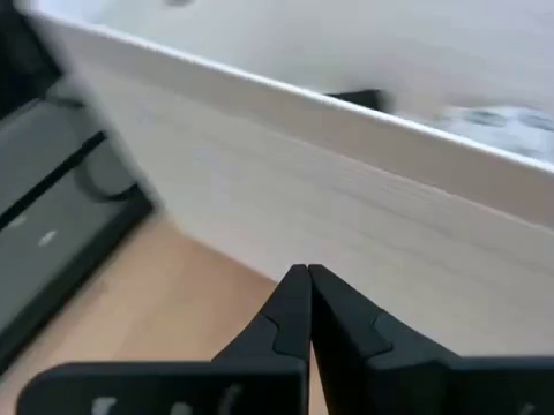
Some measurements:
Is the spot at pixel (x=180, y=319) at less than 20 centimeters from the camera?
Nope
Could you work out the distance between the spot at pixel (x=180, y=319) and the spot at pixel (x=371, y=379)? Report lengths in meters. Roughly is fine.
roughly 0.28 meters
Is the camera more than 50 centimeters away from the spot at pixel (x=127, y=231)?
Nope
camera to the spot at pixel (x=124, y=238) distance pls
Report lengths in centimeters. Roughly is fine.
I'd say 36 centimeters.
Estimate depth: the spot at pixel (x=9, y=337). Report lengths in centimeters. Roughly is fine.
Roughly 30 centimeters.
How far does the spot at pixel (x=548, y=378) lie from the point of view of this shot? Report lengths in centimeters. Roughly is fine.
4 centimeters from the camera.
